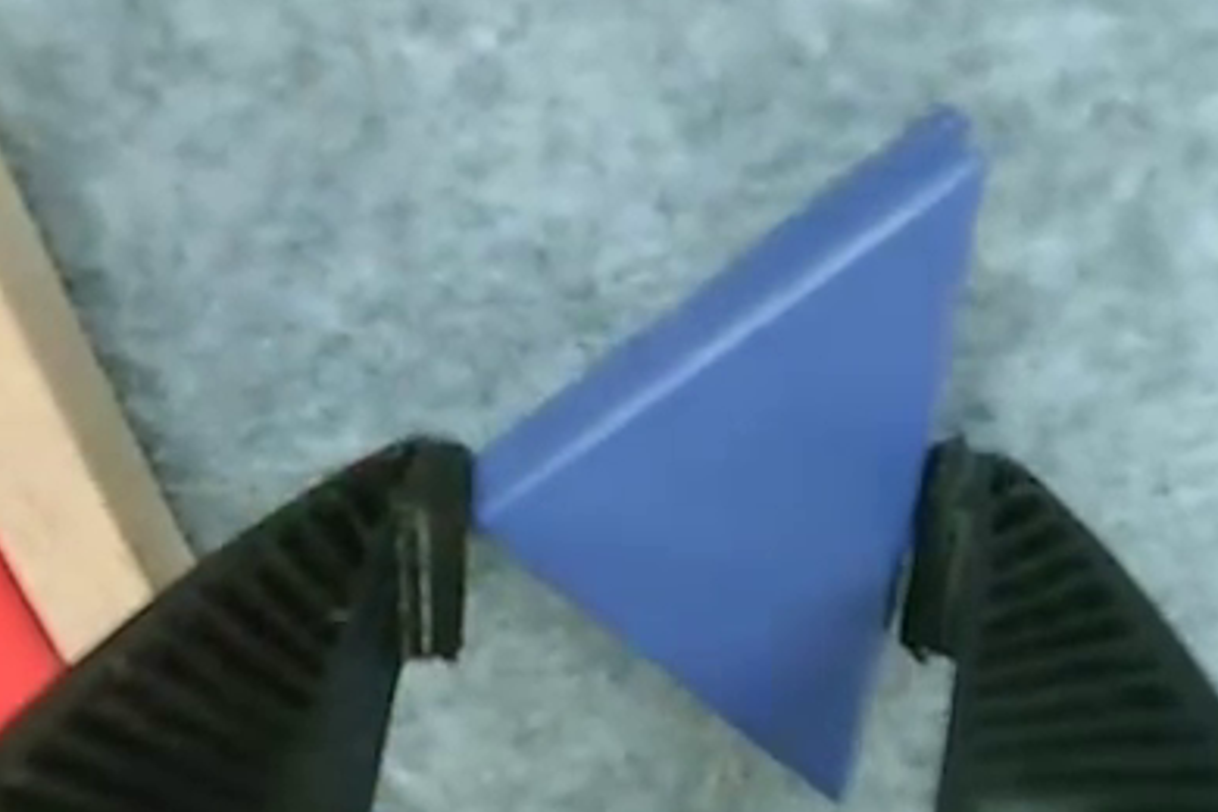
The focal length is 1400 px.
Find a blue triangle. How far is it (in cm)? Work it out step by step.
Pixel: (713, 491)
Endpoints: (582, 379), (922, 461)
Apparent size = √((922 − 582)² + (461 − 379)²) = 350 px
Real size ≈ 2.7 cm
Depth = focal length × real size ÷ apparent size = 1400 × 2.7 ÷ 350 = 10.8 cm
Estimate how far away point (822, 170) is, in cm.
10.1
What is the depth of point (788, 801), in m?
0.139
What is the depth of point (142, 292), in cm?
10.4
